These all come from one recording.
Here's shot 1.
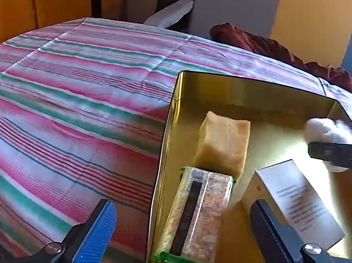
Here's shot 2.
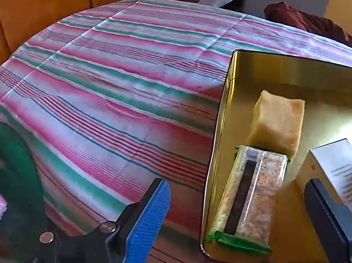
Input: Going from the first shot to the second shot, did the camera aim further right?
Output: no
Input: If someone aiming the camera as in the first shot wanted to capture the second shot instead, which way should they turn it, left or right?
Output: left
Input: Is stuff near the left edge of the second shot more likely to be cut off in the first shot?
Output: yes
